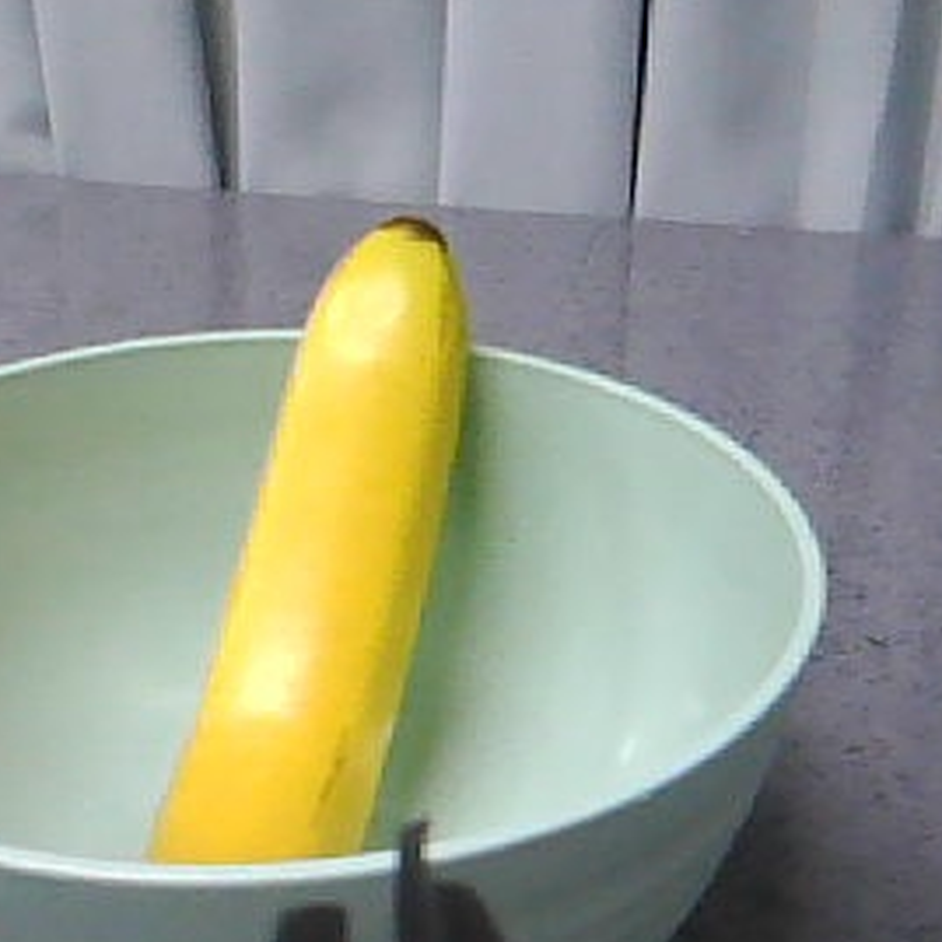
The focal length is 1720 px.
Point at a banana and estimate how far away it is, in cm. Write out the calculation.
Pixel: (274, 782)
Edges: (251, 529), (429, 582)
Size in pixels = sqrt((429 - 251)**2 + (582 - 529)**2) = 186 px
Real size ~ 3.8 cm
Depth = focal length * real size / size in pixels = 1720 * 3.8 / 186 = 35.1 cm
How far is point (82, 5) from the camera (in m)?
0.812
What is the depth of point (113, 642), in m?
0.397
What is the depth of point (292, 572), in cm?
34.3
